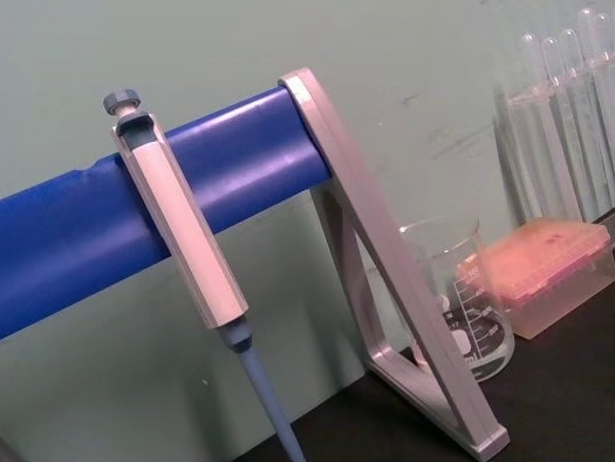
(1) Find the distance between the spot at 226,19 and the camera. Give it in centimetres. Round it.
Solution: 42
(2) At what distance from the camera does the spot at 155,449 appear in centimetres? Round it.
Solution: 44
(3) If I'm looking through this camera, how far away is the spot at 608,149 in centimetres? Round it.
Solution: 56
